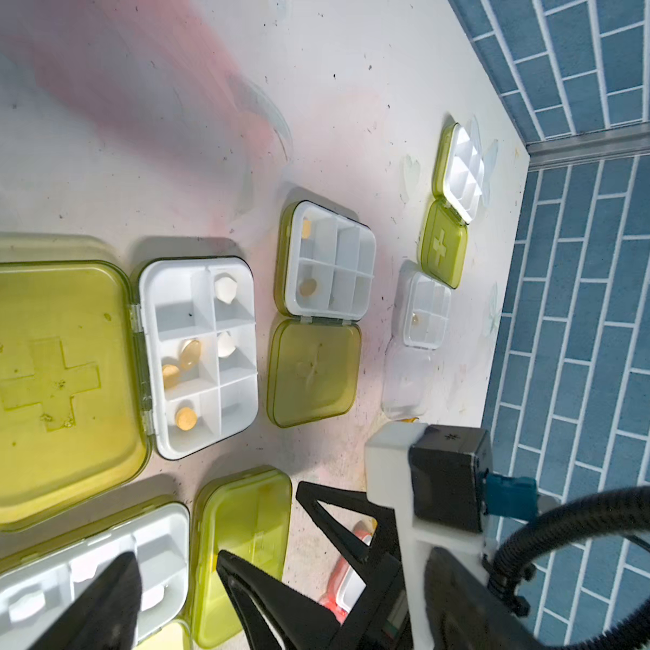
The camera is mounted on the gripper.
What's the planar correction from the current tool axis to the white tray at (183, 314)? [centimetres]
left 4.8 centimetres; up 2.2 centimetres
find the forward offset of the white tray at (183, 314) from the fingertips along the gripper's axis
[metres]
0.102 metres
